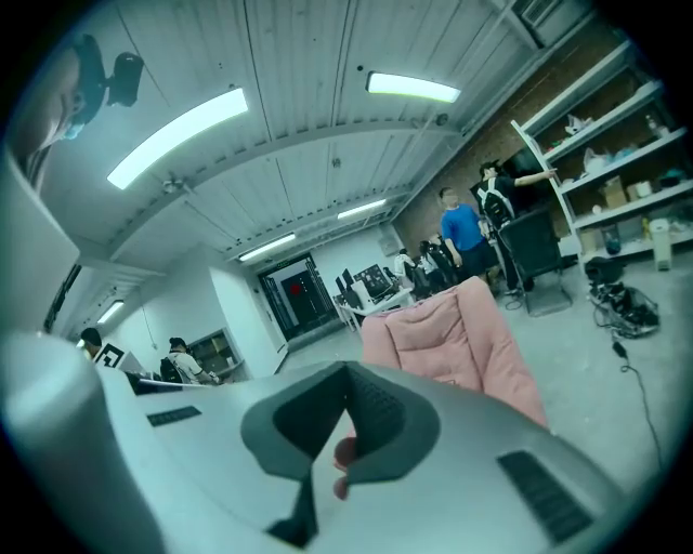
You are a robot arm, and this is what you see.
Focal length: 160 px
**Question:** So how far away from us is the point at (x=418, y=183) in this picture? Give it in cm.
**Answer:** around 356.0 centimetres

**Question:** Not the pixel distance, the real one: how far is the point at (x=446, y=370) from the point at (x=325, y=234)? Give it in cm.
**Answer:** around 414.6 centimetres

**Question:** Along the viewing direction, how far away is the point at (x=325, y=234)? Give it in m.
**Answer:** around 4.272 metres

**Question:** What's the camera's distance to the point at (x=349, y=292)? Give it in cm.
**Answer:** around 201.4 centimetres

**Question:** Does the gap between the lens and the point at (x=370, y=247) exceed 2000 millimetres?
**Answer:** yes

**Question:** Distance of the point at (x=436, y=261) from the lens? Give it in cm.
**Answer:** around 249.7 centimetres

